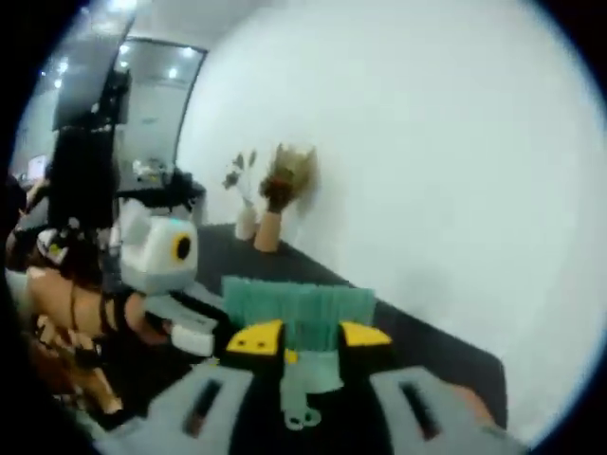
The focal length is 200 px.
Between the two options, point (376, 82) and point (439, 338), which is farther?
point (376, 82)

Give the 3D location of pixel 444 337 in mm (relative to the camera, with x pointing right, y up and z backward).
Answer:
(387, -317, -419)

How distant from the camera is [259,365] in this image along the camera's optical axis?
0.220 ft

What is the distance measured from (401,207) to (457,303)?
1.101 ft

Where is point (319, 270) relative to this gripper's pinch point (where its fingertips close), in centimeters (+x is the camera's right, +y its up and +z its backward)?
(1.6, -8.5, -54.0)

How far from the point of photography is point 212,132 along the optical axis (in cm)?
120.5

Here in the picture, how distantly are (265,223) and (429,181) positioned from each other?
0.529 meters

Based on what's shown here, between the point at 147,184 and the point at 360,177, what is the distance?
4.568 feet

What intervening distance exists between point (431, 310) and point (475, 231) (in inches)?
10.35

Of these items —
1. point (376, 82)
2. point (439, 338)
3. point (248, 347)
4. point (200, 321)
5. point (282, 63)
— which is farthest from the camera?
point (282, 63)

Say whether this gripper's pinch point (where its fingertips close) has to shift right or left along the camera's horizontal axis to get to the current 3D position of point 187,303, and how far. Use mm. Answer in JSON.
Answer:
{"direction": "left", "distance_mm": 131}

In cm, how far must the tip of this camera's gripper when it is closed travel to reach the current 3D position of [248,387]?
8.3

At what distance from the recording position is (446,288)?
1.488 feet

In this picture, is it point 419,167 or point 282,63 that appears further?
point 282,63

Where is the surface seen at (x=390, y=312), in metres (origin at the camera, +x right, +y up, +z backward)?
(0.232, -0.244, -0.516)

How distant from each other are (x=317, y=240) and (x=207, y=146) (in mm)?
1183

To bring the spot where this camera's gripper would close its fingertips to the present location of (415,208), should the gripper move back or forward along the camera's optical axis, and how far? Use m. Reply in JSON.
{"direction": "forward", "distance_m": 0.371}

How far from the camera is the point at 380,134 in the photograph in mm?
532

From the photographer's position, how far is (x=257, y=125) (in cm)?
87.8

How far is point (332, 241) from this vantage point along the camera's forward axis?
0.681 meters

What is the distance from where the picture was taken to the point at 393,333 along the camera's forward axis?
1.411ft

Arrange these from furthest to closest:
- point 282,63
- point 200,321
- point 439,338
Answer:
point 282,63
point 439,338
point 200,321

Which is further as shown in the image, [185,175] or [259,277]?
[185,175]

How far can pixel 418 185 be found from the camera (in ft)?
1.592

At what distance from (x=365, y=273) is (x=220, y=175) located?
1.035 meters

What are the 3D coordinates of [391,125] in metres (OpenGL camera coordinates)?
(0.241, 0.312, -0.507)

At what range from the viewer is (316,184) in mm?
700
